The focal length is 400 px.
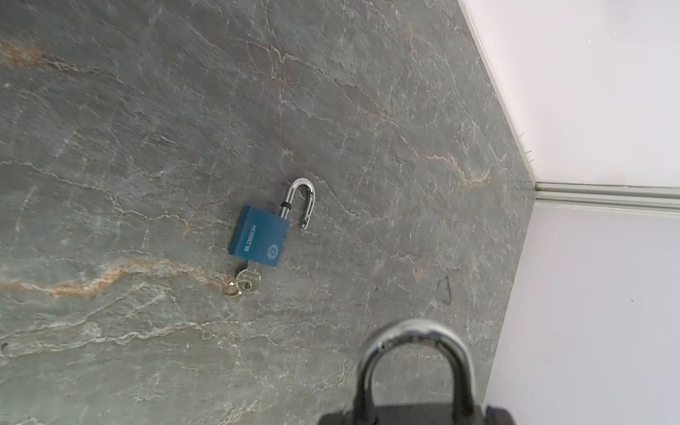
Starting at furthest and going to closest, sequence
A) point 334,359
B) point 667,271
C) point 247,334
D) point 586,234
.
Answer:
point 586,234
point 667,271
point 334,359
point 247,334

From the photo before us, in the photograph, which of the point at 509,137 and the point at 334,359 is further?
the point at 509,137

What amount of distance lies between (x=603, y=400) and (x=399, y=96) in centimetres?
55.6

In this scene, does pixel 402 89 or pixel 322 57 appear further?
pixel 402 89

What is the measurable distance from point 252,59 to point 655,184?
2.399 feet

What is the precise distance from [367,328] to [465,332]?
23.3cm

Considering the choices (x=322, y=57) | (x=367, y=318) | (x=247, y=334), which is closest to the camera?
(x=247, y=334)

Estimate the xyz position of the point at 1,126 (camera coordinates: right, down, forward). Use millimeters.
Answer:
(-156, -38, 218)

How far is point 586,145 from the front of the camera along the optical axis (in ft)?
2.15

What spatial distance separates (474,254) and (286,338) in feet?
1.11

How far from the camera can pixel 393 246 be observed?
0.44 meters

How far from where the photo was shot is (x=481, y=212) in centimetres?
58.9

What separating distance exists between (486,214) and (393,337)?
0.56 m

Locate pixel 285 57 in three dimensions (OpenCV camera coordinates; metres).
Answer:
(-0.040, -0.113, 0.324)

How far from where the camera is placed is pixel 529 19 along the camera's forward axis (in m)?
0.51

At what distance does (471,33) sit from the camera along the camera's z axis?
0.53 meters

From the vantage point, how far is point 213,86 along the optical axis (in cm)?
28.6

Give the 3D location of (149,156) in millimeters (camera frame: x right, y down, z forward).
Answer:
(-111, -31, 263)

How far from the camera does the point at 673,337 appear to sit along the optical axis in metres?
0.57

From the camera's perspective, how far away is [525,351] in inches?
27.01

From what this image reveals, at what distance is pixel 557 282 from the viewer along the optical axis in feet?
2.31

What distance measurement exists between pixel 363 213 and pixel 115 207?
8.28 inches

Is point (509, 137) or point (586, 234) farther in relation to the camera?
point (586, 234)
